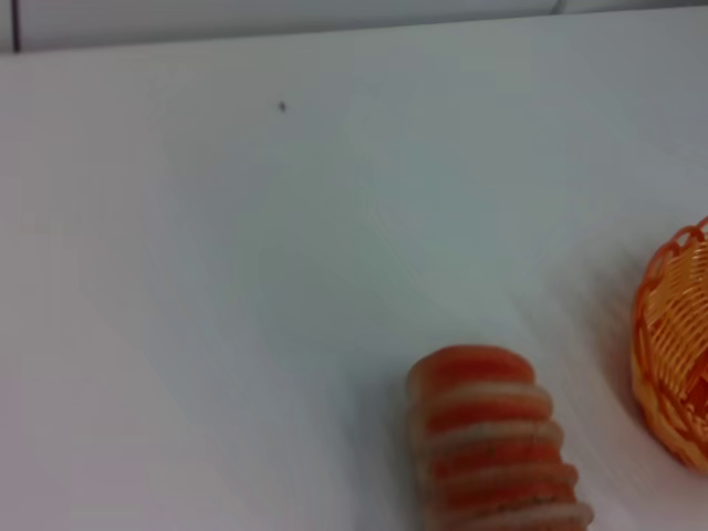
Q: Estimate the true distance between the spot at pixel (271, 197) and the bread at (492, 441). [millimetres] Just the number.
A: 161
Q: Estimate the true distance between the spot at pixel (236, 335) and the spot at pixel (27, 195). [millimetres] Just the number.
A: 108
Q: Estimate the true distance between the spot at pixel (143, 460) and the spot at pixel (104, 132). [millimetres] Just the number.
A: 162
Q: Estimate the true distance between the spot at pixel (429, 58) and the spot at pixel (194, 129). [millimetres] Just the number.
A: 182
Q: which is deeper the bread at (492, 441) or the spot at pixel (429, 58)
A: spot at pixel (429, 58)
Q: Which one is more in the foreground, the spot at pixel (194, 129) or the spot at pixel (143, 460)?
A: spot at pixel (143, 460)
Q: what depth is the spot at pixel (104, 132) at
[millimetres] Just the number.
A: 324
